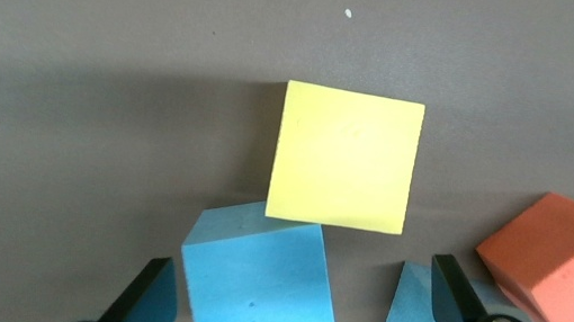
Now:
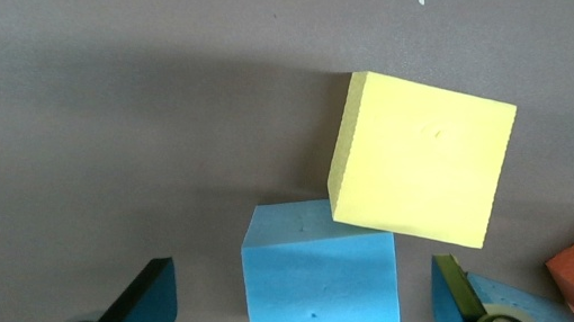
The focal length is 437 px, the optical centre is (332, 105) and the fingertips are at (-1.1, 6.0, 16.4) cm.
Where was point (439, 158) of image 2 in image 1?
[358, 154]
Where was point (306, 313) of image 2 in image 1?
[245, 303]
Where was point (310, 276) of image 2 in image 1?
[247, 268]
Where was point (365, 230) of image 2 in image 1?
[296, 223]
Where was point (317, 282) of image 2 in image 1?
[254, 273]
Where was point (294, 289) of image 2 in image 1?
[232, 282]
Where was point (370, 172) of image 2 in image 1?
[296, 171]
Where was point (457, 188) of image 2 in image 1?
[376, 181]
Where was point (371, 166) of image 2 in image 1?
[297, 164]
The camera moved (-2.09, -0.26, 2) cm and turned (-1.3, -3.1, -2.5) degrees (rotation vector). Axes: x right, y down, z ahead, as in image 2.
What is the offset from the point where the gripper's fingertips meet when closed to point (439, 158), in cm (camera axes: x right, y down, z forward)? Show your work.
Match in image 1: (358, 154)
Lens distortion: small
With the camera's turn undone = (358, 154) rotated by (1.3, 3.1, 2.5) degrees = (380, 146)
Disparity in x = 380 - 439 = -59 px
Pixels from centre = 380 - 332 = 48 px
Depth = (focal length · move right - pixels from centre · move ahead) / disparity = (437 · (-2.09) - 48 · 2) / (-59) = (-913.33 - 96) / (-59) = -1009.33 / (-59) = 17.1 cm
Right of the camera = (x - centre x) · depth / focal length = (439 - 332) · 17.1 / 437 = 4.2 cm
Down from the camera = (y - centre y) · depth / focal length = (158 - 105) · 17.1 / 437 = 2.1 cm
From the fingertips = (right, down, depth) - fingertips = (4.2, 2.1, 17.1) - (-1.1, 6.0, 16.4) = (5.3, -3.9, 0.7) cm
Between the fingers? no
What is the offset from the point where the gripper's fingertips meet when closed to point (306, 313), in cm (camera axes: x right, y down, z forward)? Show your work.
Match in image 1: (245, 303)
Lens distortion: small
With the camera's turn undone = (245, 303) rotated by (1.3, 3.1, 2.5) degrees = (262, 286)
Disparity in x = 262 - 306 = -44 px
Pixels from centre = 262 - 332 = -70 px
Depth = (focal length · move right - pixels from centre · move ahead) / disparity = (437 · (-2.09) - (-70) · 2) / (-44) = (-913.33 - (-140)) / (-44) = -773.33 / (-44) = 17.6 cm
Right of the camera = (x - centre x) · depth / focal length = (306 - 332) · 17.6 / 437 = -1.0 cm
Down from the camera = (y - centre y) · depth / focal length = (313 - 105) · 17.6 / 437 = 8.4 cm
From the fingertips = (right, down, depth) - fingertips = (-1.0, 8.4, 17.6) - (-1.1, 6.0, 16.4) = (0.1, 2.4, 1.2) cm
Between the fingers? no
